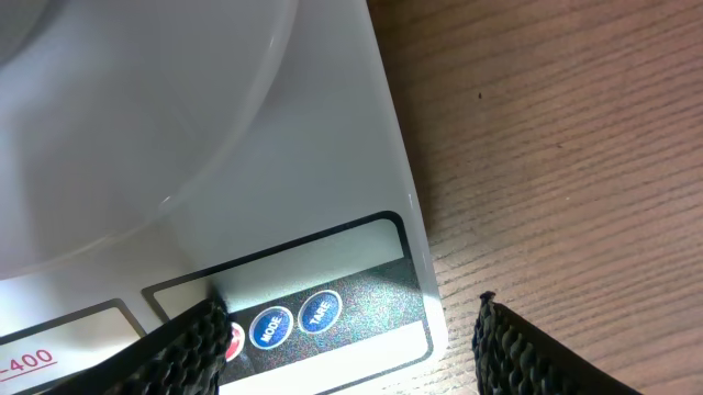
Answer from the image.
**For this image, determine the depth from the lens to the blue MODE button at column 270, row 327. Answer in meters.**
That's 0.098 meters.

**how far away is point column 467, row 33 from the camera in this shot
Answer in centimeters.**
Maybe 10.3 centimeters.

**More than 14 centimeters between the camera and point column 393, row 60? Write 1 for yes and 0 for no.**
0

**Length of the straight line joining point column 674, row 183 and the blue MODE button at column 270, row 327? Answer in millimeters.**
Approximately 145 millimeters.

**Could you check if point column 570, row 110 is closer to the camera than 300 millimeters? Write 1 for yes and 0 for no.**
1

